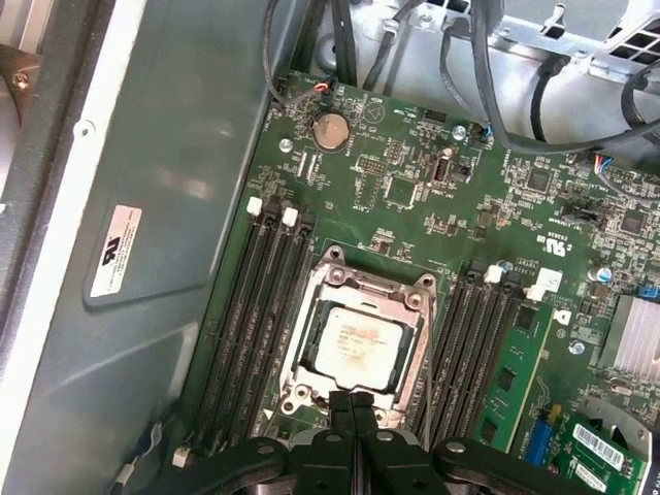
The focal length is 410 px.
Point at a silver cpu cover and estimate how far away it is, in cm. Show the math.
Location: (363, 324)
Edges: (294, 324), (421, 363)
Size in the image = √((421 − 294)² + (363 − 324)²) = 133 px
Actual size ≈ 7.7 cm
Distance from the camera = focal length × actual size ÷ size in the image = 410 × 7.7 ÷ 133 = 23.7 cm
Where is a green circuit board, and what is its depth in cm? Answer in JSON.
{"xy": [404, 222], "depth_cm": 23.7}
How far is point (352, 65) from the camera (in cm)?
24.8
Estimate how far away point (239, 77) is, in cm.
19.1
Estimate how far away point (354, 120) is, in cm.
23.8
